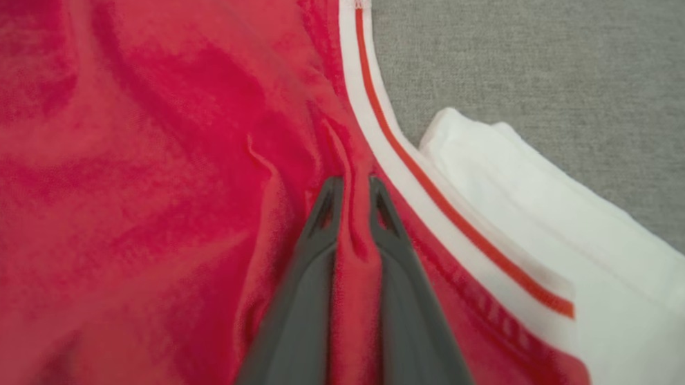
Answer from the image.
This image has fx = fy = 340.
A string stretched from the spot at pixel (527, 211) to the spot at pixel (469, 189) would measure 0.8in.
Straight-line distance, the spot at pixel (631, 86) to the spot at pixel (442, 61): 3.0in.
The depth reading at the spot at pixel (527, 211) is 4.5in.
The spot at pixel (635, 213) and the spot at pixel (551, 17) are 3.7in apart.
